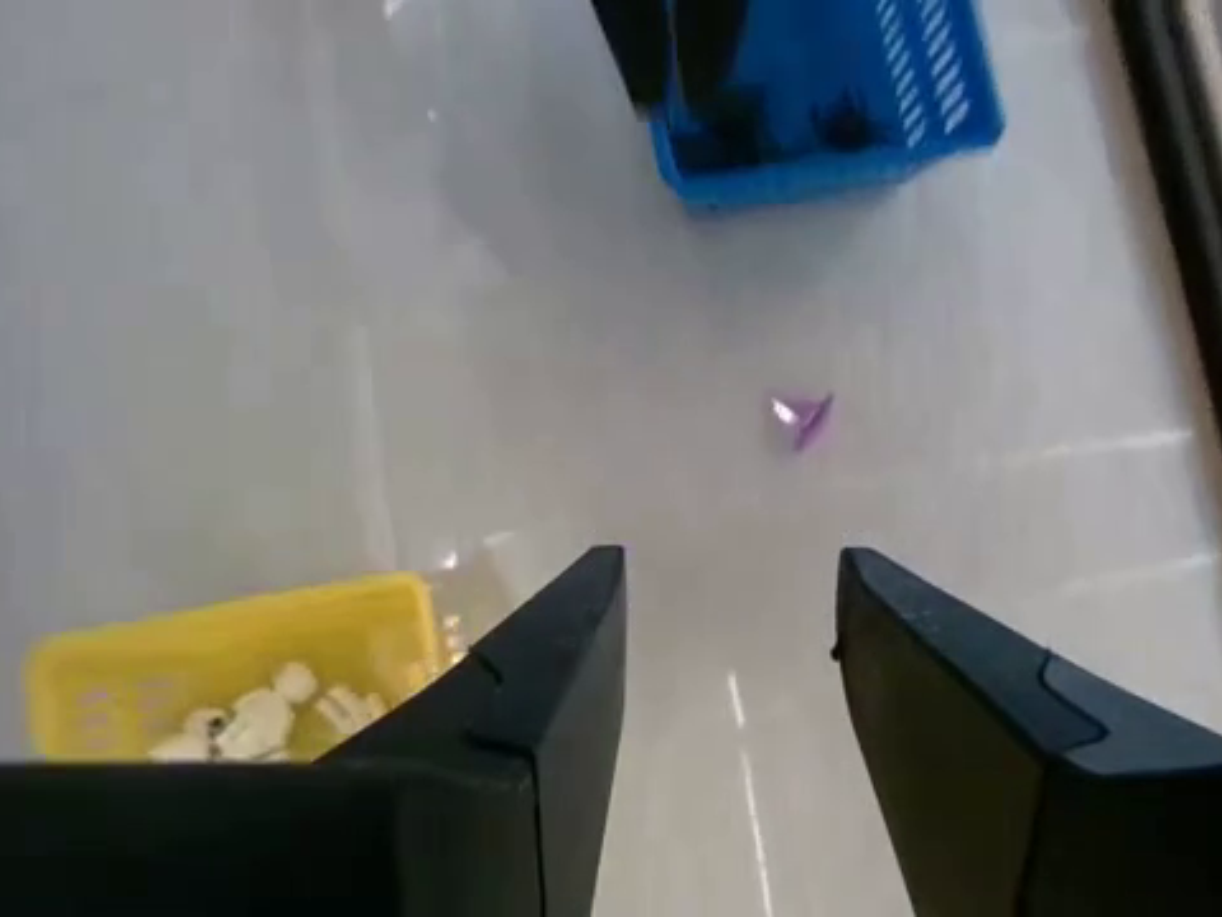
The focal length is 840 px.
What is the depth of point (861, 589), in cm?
9.6
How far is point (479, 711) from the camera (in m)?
0.065
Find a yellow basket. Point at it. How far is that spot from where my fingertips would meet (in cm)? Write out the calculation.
Where the fingertips would meet: pixel (752, 598), depth ≈ 10.9 cm
Yellow basket: pixel (120, 676), depth ≈ 25.5 cm
Forward = object depth - fingertip depth = 25.5 - 10.9 = 14.6 cm
Right of the fingertips ≈ -18.0 cm
Down from the fingertips ≈ 4.9 cm
Total distance = √(forward² + right² + down²) = √(14.6² + (-18.0)² + 4.9²) = 23.7 cm
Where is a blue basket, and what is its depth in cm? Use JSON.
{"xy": [884, 54], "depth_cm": 32.0}
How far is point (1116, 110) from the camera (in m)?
0.335
